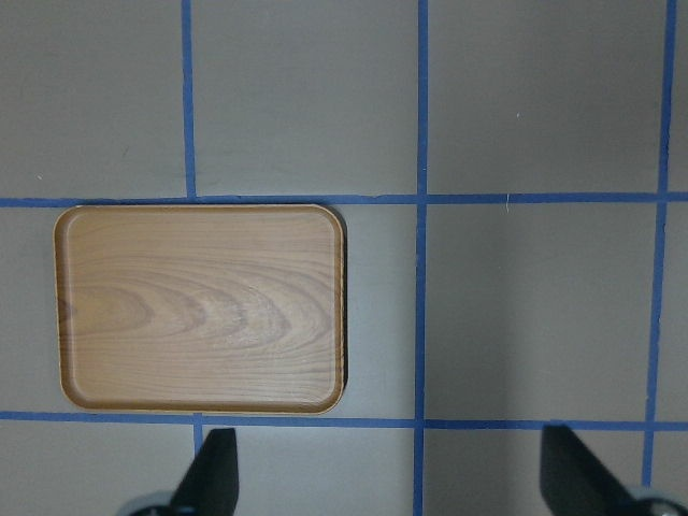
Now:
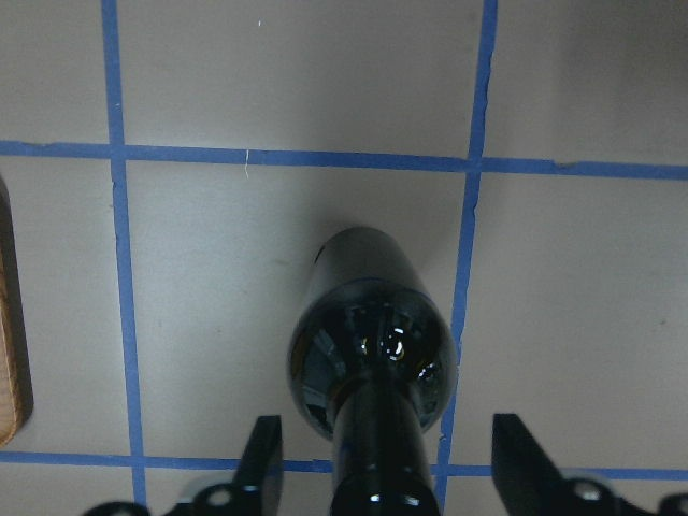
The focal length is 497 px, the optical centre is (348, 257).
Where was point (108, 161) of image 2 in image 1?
[415, 205]
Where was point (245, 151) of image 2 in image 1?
[506, 194]
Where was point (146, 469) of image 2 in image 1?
[425, 429]
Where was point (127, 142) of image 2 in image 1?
[428, 193]
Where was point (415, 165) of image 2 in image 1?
[621, 198]
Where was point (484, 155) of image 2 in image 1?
[668, 190]
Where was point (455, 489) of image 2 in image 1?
[660, 441]
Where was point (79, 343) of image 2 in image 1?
[384, 332]
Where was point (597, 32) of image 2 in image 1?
out of view
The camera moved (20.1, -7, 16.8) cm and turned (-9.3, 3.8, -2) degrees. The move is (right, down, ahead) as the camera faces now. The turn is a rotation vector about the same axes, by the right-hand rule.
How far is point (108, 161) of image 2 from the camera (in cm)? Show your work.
Same point in image 1: (415, 205)
Lens distortion: small
With the camera's turn undone = (415, 205) rotated by (9.3, -3.8, 2) degrees = (386, 124)
Parallax in x = 386 - 108 = 278 px
Pixels from centre = 386 - 348 = 38 px
Depth = (focal length * move right - pixels from centre * move ahead) / parallax = (497 * 20.1 - 38 * 16.8) / 278 = (9989.7 - 638.4) / 278 = 9351.3 / 278 = 33.6 cm
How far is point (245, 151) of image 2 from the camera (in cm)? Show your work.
Same point in image 1: (506, 194)
Lens distortion: small
With the camera's turn undone = (506, 194) rotated by (9.3, -3.8, 2) degrees = (478, 117)
Parallax in x = 478 - 245 = 233 px
Pixels from centre = 478 - 348 = 130 px
Depth = (focal length * move right - pixels from centre * move ahead) / parallax = (497 * 20.1 - 130 * 16.8) / 233 = (9989.7 - 2184) / 233 = 7805.7 / 233 = 33.5 cm
